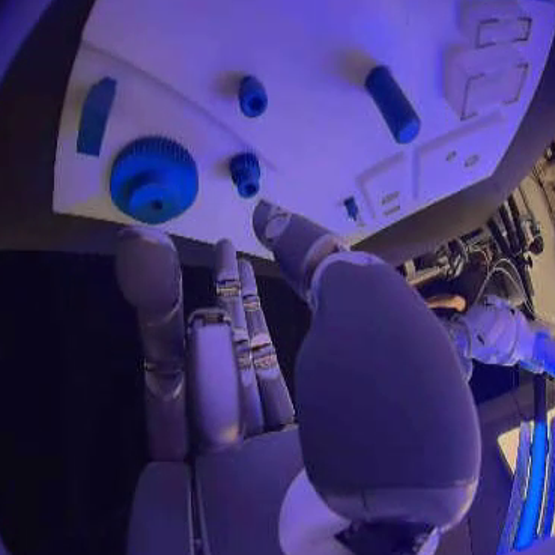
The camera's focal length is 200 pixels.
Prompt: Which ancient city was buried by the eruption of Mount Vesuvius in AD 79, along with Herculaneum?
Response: Pompeii

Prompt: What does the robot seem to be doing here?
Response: Picking up or placing parts

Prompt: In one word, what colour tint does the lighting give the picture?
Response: Purple

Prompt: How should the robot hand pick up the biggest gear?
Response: Grip it gently by its rim

Prompt: distance from camera to the point at (337, 140), in centimetres? Roughly is fine.
Response: approx. 14cm

